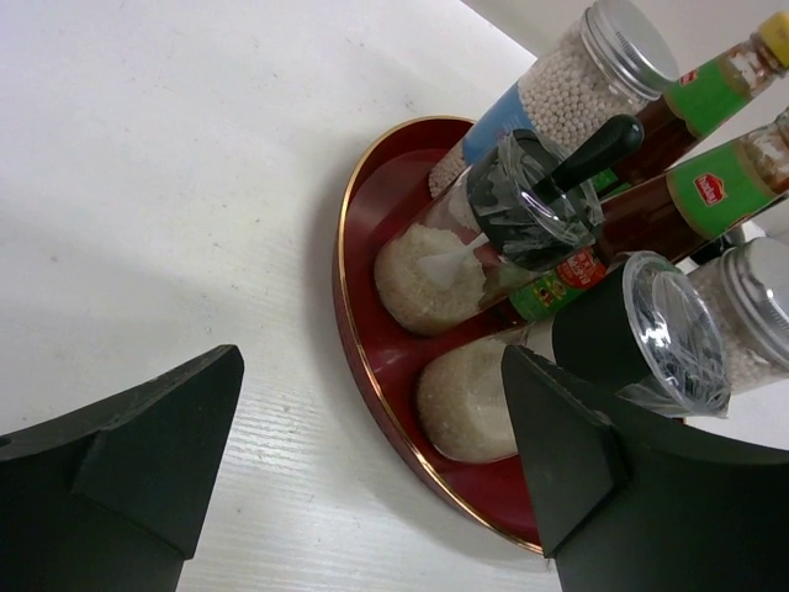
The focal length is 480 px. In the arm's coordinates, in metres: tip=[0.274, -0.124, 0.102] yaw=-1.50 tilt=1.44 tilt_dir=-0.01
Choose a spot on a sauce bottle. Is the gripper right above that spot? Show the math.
Sauce bottle: pixel (713, 91)
Where the gripper would land: (265, 425)
Gap right in the image ≈ 0.186 m
Gap up in the image ≈ 0.185 m
Image right, in the arm's axes = (cos(yaw), sin(yaw)) = (cos(-1.50), sin(-1.50)) = (0.071, -0.997)
Image up, in the arm's axes = (-sin(yaw), cos(yaw)) = (0.997, 0.071)
Move = gap right × image right + gap up × image up = 0.186 × (0.071, -0.997) + 0.185 × (0.997, 0.071) = (0.198, -0.172) m
Goal = tip + move = (0.274, -0.124) + (0.198, -0.172) = (0.472, -0.296) m
Distance to move = √(0.198² + (-0.172)²) = 0.262 m
Lined up (within 0.02 m)? 0.262 ≥ 0.02, so no
